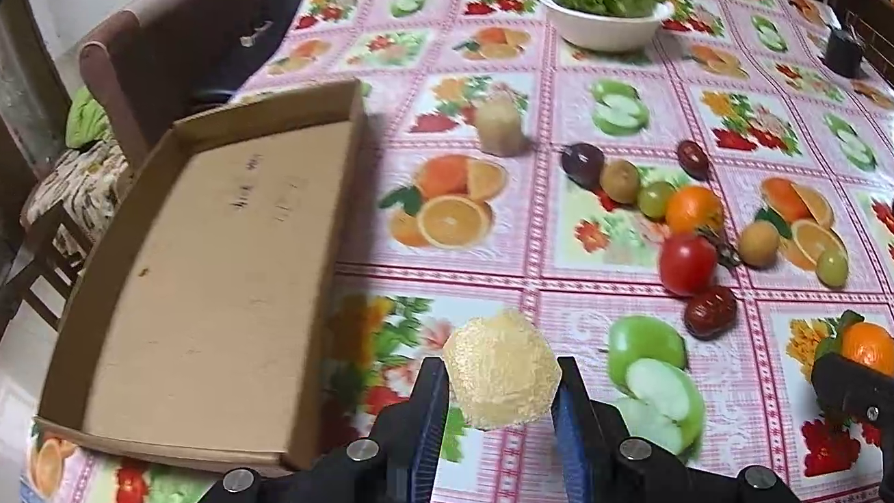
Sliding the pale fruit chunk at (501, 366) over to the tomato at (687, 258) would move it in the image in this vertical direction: up.
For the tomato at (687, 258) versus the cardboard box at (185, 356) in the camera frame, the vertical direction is up.
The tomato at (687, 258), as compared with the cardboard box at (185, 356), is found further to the right in the image.
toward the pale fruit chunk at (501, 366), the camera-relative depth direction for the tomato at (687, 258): closer
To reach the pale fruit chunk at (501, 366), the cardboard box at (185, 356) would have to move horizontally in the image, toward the right.
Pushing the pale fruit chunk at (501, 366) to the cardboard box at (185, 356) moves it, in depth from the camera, farther
